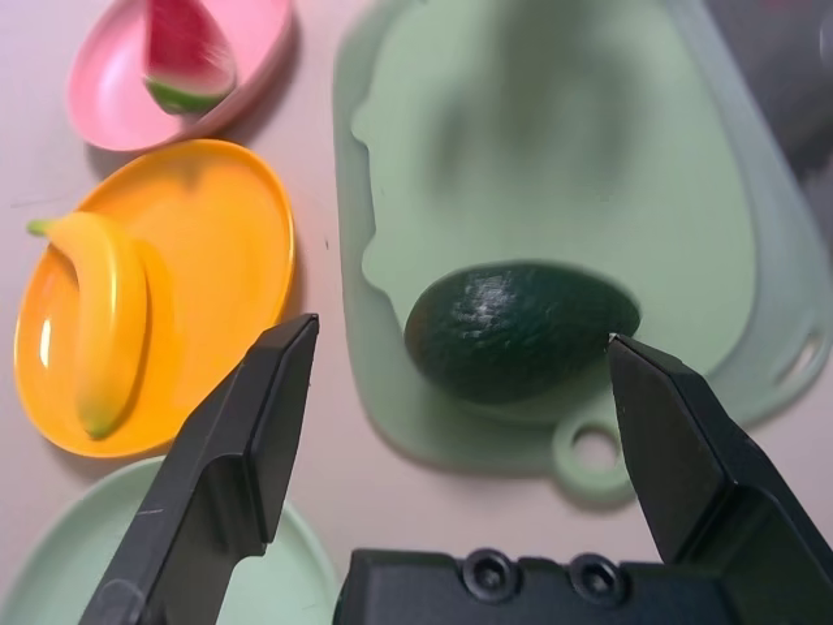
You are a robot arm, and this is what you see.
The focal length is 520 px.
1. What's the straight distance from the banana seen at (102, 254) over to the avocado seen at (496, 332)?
26.4 cm
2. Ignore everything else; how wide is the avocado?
4.9 cm
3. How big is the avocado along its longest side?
8.9 cm
